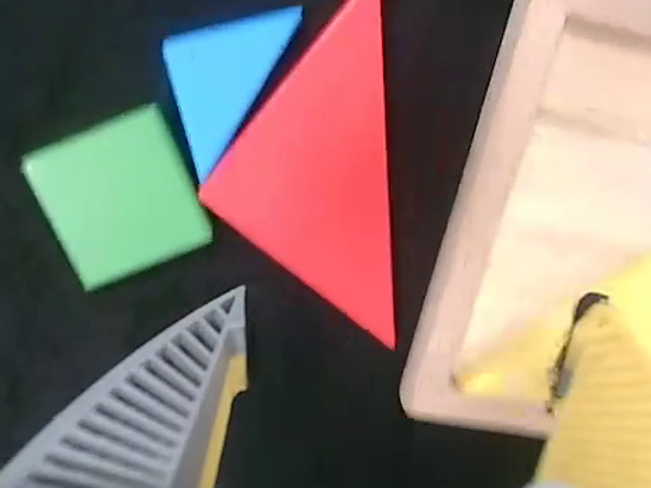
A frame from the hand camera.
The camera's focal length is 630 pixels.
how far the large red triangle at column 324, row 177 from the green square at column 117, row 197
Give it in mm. 52 millimeters.
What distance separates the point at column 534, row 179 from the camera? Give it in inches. 7 inches.
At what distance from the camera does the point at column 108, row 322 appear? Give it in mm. 171 millimeters.
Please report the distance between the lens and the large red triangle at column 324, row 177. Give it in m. 0.16 meters.
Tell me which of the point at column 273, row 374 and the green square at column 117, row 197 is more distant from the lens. The point at column 273, row 374.
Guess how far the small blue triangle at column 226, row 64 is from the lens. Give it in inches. 6 inches.
